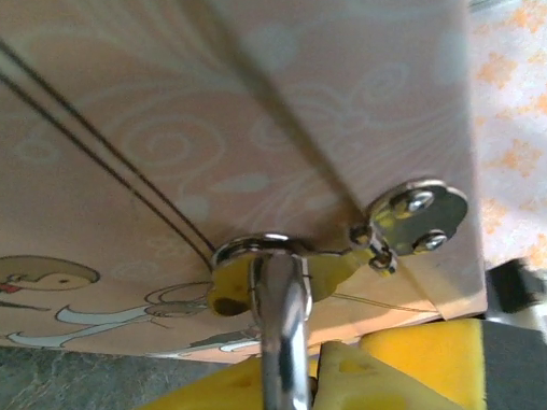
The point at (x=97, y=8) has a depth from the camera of 3.7 cm.
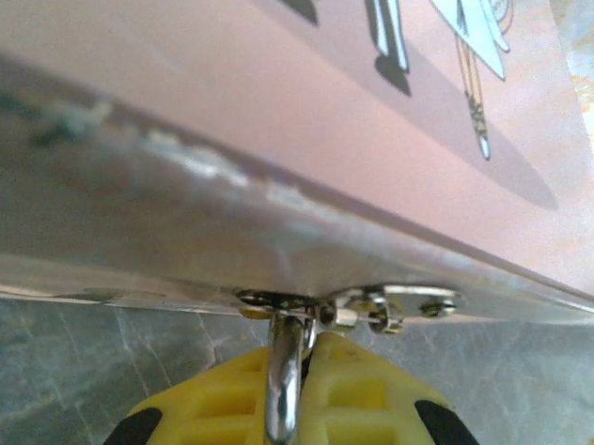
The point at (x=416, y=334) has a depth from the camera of 18.2 cm.
